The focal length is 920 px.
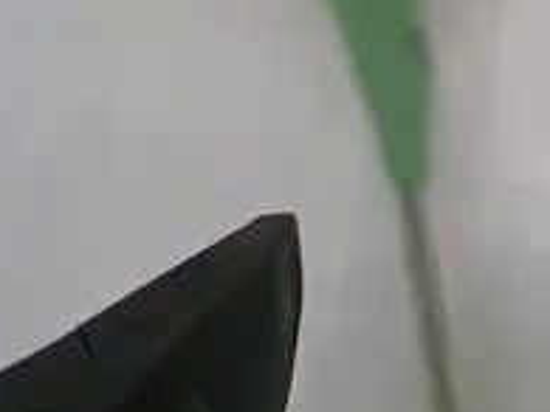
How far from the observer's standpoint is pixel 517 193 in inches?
7.48

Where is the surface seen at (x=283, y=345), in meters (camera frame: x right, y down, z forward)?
(0.001, 0.014, 0.099)

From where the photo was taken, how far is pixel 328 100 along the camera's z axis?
0.667ft

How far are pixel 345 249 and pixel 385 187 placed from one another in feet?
0.052

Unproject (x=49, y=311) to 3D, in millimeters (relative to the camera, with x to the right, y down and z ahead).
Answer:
(-48, 22, 215)

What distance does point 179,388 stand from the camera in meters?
0.074

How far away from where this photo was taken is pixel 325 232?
0.200m

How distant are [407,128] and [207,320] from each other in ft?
0.412

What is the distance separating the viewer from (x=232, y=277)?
0.088m

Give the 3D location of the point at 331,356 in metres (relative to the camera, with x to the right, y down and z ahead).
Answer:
(0.013, 0.031, 0.197)

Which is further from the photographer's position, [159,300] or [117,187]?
[117,187]

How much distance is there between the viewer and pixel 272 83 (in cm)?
20.7

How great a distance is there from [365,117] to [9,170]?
0.270ft

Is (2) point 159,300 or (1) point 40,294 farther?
(1) point 40,294

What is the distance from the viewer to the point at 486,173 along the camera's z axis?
19.2cm

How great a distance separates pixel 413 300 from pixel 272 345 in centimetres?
10.4

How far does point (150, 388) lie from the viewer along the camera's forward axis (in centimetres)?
7.0

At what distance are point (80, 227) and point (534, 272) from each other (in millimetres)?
101

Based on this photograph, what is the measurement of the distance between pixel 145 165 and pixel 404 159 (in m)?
0.059

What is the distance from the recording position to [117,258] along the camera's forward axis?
0.212m

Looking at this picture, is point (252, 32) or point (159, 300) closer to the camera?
point (159, 300)
